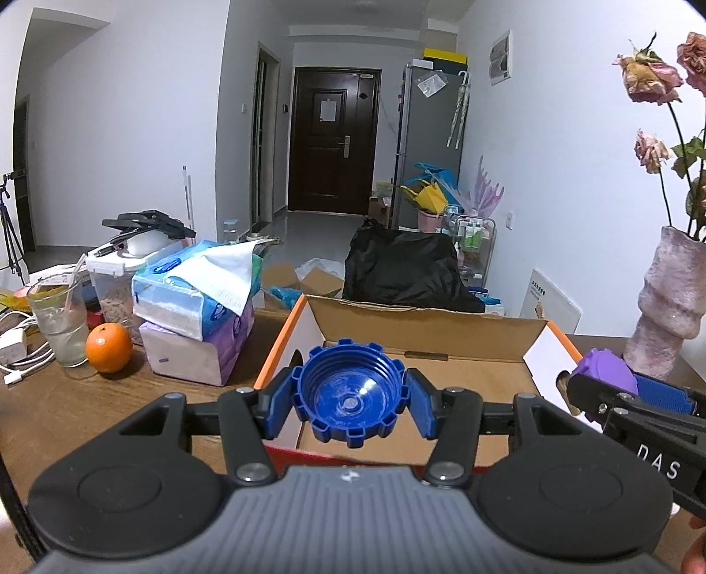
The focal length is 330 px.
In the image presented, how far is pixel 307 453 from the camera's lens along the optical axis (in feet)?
0.625

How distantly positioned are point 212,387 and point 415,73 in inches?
111.62

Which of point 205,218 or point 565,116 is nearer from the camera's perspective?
point 565,116

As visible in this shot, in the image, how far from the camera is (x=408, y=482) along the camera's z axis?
56mm

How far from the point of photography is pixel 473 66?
211.6 centimetres

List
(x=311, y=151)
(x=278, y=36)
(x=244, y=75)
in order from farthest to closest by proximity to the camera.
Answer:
(x=311, y=151), (x=278, y=36), (x=244, y=75)

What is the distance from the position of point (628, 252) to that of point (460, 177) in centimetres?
204.6

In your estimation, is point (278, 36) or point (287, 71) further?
point (287, 71)

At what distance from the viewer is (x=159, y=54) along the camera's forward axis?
1810 millimetres

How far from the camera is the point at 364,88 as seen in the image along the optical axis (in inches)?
149.45

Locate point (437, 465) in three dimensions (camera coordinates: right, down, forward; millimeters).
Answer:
(18, 36, 61)

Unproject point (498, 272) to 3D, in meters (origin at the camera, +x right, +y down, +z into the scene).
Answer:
(0.820, -0.125, 1.713)

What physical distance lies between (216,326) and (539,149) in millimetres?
1545

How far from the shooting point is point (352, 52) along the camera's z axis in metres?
3.539

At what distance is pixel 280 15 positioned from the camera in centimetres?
279.2

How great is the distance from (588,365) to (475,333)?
24.2cm

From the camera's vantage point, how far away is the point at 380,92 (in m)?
3.793

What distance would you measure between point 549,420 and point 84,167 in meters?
3.564

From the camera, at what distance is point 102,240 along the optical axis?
248.3cm

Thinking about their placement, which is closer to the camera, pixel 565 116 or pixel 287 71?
pixel 565 116

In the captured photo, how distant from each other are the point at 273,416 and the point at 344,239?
3397mm

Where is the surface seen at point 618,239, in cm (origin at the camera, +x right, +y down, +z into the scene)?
(81.4, -16.8, 75.1)

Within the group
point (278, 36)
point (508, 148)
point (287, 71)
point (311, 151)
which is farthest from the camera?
point (311, 151)
